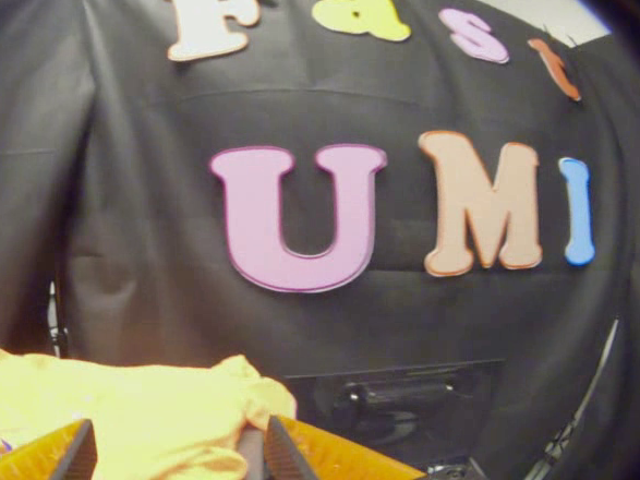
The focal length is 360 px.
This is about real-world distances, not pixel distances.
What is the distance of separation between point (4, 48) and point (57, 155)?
0.916 ft

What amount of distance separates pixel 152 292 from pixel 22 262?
24.4 cm

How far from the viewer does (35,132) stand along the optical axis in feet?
1.417

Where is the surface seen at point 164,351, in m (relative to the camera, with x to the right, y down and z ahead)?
(-0.283, 0.242, 0.590)

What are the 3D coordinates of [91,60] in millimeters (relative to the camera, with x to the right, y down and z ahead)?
(-406, -443, 530)

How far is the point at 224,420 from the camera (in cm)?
24.5

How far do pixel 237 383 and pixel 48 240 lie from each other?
0.432 metres

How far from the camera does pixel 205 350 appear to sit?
0.610 metres

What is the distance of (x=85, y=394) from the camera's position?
0.256m

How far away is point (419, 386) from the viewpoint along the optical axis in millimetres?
429

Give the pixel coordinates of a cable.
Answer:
(579,414)

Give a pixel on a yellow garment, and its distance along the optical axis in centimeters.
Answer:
(112, 420), 22.3 centimeters

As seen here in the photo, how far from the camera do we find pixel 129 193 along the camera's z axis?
0.561 m

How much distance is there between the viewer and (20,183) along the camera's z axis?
40.7 cm

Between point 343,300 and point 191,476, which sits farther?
point 343,300

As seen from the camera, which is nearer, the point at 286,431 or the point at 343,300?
the point at 286,431

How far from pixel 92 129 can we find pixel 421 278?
68.4 centimetres

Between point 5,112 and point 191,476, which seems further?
point 5,112

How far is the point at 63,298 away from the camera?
0.513 metres

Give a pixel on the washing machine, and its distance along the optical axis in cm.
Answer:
(406, 409), 42.3 cm
